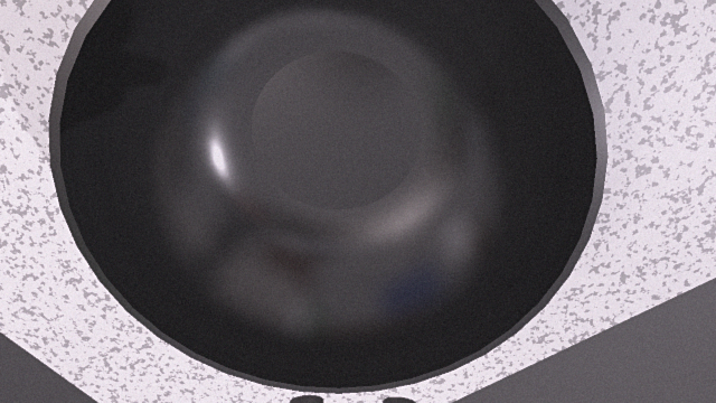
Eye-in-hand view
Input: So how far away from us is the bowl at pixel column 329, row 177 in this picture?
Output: 21.6 cm
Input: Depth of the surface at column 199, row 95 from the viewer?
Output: 19.2 cm
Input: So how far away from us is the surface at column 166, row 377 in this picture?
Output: 27.7 cm
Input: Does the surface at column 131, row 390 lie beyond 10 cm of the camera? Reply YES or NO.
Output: YES
